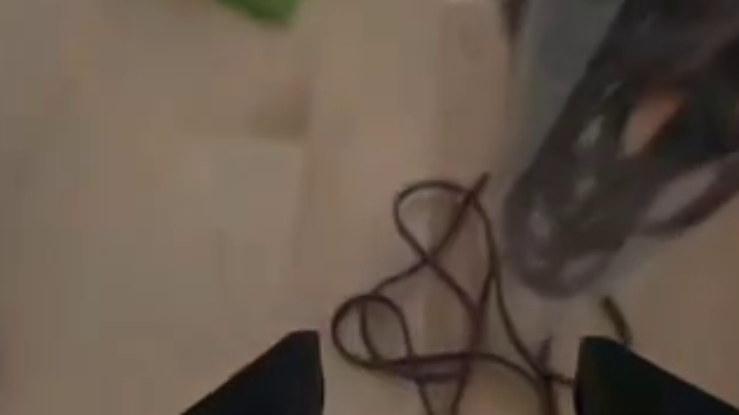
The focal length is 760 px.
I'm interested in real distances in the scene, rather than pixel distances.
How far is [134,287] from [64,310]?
0.071 feet

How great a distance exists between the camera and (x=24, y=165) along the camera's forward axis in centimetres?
25.3

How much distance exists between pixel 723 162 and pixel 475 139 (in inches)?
5.26

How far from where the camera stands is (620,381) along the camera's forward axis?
0.085 meters

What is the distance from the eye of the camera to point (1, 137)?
25.9 centimetres

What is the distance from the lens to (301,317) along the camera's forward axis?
22.5cm

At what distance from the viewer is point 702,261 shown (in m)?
0.234

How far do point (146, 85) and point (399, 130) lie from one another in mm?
91

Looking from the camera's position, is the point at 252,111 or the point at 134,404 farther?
the point at 252,111

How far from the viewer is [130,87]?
0.270 meters

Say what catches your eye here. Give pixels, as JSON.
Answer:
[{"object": "bag", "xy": [737, 29]}]

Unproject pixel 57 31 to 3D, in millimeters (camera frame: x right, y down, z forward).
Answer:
(-116, -65, 284)

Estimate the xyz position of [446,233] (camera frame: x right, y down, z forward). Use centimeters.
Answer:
(2.4, 0.8, 23.9)

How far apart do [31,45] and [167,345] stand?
13.3 cm

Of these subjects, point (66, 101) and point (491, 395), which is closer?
point (491, 395)

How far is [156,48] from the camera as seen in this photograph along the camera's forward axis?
10.98 inches

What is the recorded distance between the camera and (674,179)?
135 millimetres

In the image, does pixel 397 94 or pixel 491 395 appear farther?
pixel 397 94
